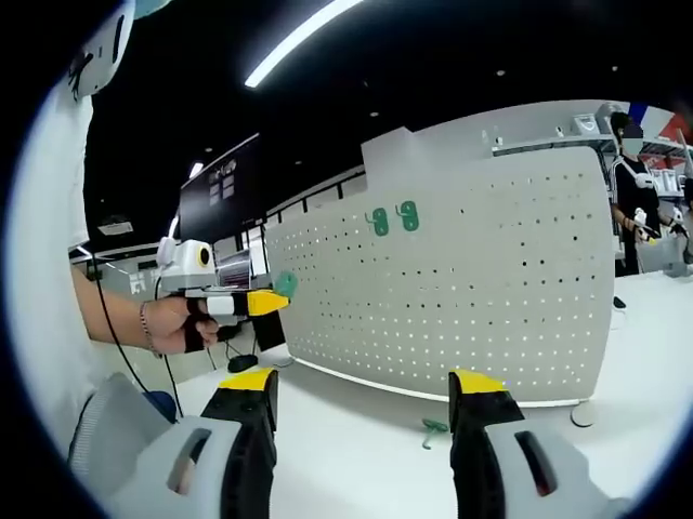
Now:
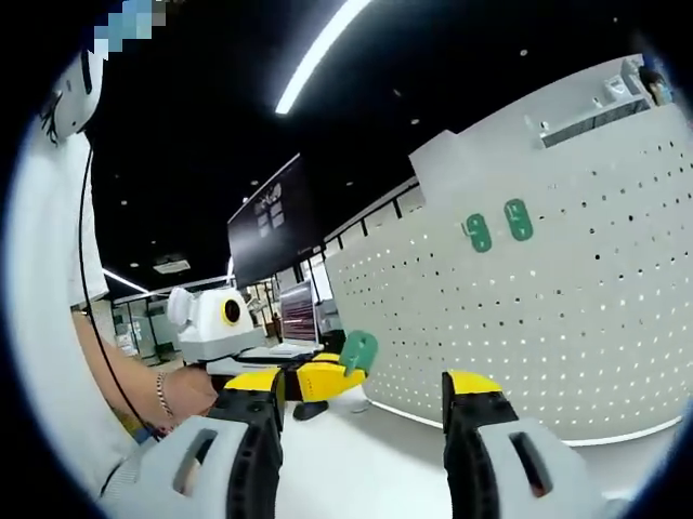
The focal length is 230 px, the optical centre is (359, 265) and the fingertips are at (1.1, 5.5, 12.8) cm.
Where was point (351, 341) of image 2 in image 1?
[281, 278]
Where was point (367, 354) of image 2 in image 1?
[290, 286]
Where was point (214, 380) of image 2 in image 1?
[189, 302]
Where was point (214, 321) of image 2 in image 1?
[193, 261]
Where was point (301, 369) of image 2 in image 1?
[250, 293]
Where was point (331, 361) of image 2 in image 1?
[269, 291]
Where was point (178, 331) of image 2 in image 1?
[159, 270]
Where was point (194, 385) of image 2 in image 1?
[173, 308]
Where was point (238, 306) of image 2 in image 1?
[208, 254]
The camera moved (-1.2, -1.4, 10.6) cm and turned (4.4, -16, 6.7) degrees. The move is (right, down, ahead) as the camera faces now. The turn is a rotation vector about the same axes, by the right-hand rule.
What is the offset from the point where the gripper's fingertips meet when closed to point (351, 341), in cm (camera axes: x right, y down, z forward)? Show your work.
Same point in image 1: (281, 278)
Lens distortion: small
With the camera's turn undone = (281, 278) rotated by (-4.4, 16, -6.7) degrees = (350, 300)
Shift in y = 300 − 341 = -41 px
Pixels from centre = 300 − 265 = 35 px
Depth = (focal length × move down − pixels from centre × move ahead) / shift = (230 × (-1.4) − 35 × 10.6) / (-41) = (-322 − 371) / (-41) = -693 / (-41) = 16.9 cm
Right of the camera ≈ -0.6 cm
Down from the camera ≈ 5.8 cm
From the fingertips = (right, down, depth) − fingertips = (-0.6, 5.8, 16.9) − (1.1, 5.5, 12.8) = (-1.7, 0.3, 4.1) cm
Between the fingers? no
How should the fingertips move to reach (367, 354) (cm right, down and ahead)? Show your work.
Same point in image 1: (290, 286)
Lens distortion: small
With the camera's turn undone = (290, 286) rotated by (-4.4, 16, -6.7) degrees = (360, 307)
Shift in y = 307 − 354 = -47 px
Pixels from centre = 307 − 265 = 42 px
Depth = (focal length × move down − pixels from centre × move ahead) / shift = (230 × (-1.4) − 42 × 10.6) / (-47) = (-322 − 445.2) / (-47) = -767.2 / (-47) = 16.3 cm
Right of the camera ≈ 0.6 cm
Down from the camera ≈ 6.6 cm
From the fingertips = (right, down, depth) − fingertips = (0.6, 6.6, 16.3) − (1.1, 5.5, 12.8) = (-0.5, 1.1, 3.5) cm
Between the fingers? no
